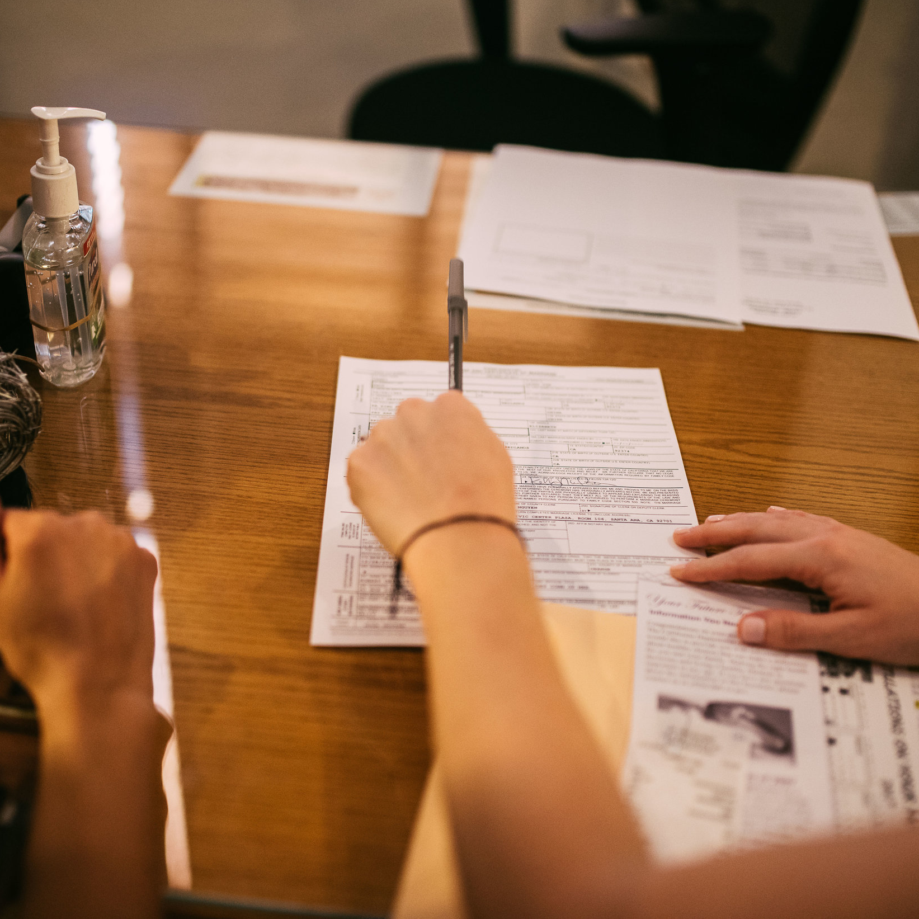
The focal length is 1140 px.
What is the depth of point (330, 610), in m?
0.643
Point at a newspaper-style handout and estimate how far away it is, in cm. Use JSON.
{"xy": [811, 730], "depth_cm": 58.7}
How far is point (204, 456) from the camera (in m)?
0.740
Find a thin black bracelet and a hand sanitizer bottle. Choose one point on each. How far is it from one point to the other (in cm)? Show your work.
Thin black bracelet: pixel (436, 528), depth ≈ 60.7 cm
Hand sanitizer bottle: pixel (63, 265), depth ≈ 74.5 cm
Difference in the image plane ≈ 29.4 cm
Depth difference = 74.5 − 60.7 = 13.8 cm
Total distance = √(difference in the image plane² + depth difference²) = √(29.4² + 13.8²) = 32.5 cm
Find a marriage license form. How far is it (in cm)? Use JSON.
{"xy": [559, 489], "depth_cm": 72.2}
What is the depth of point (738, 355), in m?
0.863
